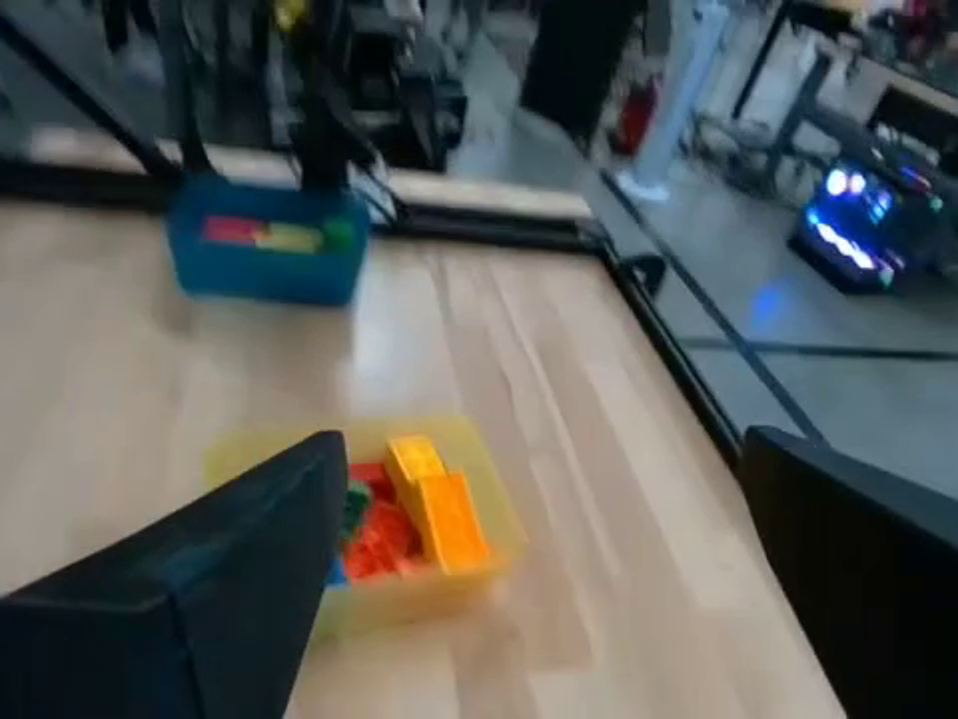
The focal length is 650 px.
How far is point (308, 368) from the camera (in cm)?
57.7
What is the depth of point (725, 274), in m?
3.112
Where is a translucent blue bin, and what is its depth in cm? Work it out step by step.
Location: (236, 270)
Opposite edges: (168, 229), (364, 257)
Apparent size = sqrt((364 - 168)**2 + (257 - 229)**2) = 198 px
Real size ~ 18.0 cm
Depth = focal length * real size / apparent size = 650 * 18.0 / 198 = 59.1 cm
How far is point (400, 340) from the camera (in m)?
0.638
